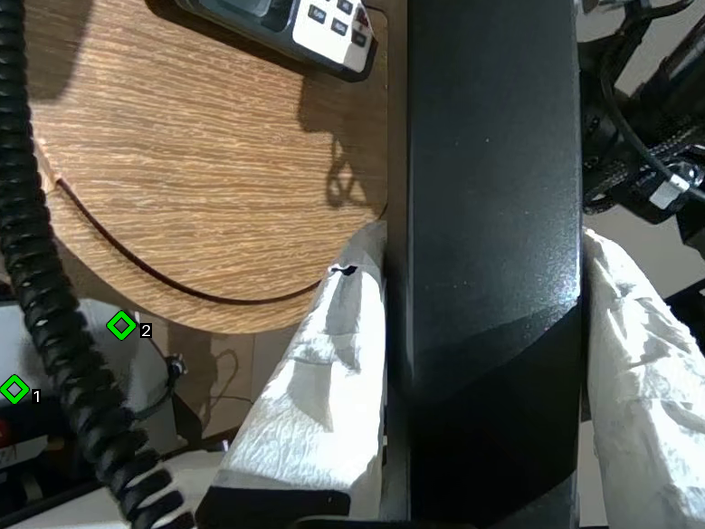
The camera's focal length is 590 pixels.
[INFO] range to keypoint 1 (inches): 26.5
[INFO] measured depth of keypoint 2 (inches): 30.2
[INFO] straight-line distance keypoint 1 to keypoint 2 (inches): 5.3
